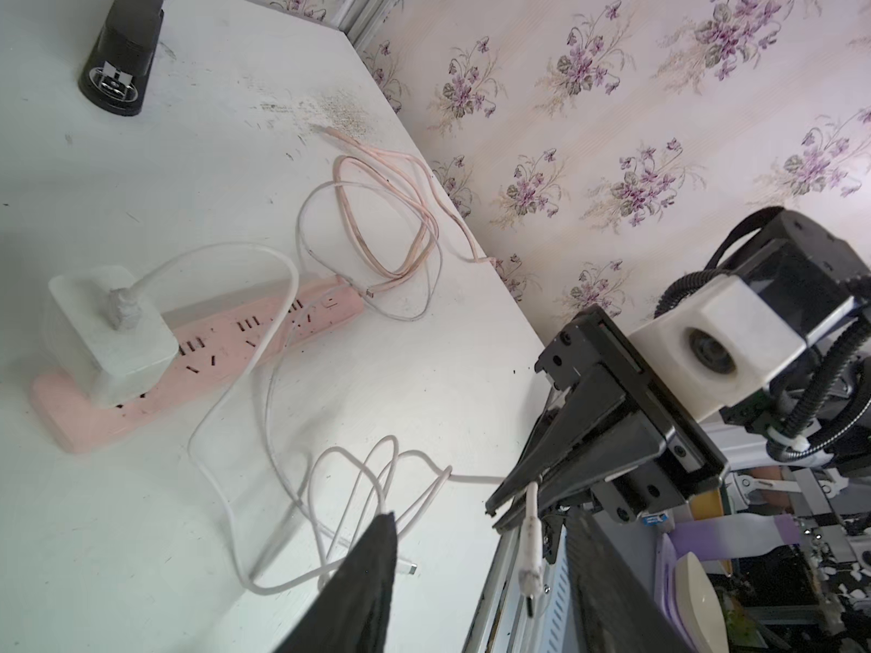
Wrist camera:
Prompt: Which way is the pink power strip near column 239, row 344 from the fingertips, left or right, and how far? Answer in a sentence.
Response: In the left-right direction, the pink power strip near column 239, row 344 is displaced from the claw by 18.6 cm left.

Prompt: Please say if the white charger near column 111, row 338 is on the left or right of the tool. Answer in a sentence.
Response: In this image, the white charger near column 111, row 338 sits on the gripper's left.

Prompt: In this picture, how far from the camera is the white charger near column 111, row 338? Answer in a sentence.
Response: The camera is separated from the white charger near column 111, row 338 by 18.0 cm.

Prompt: Forward distance along the tool axis, fingertips to the pink power strip near column 239, row 344? Answer in a sentence.
Response: Ignoring sideways offset, the pink power strip near column 239, row 344 is ahead of the fingertips along the approach axis by 17.9 cm.

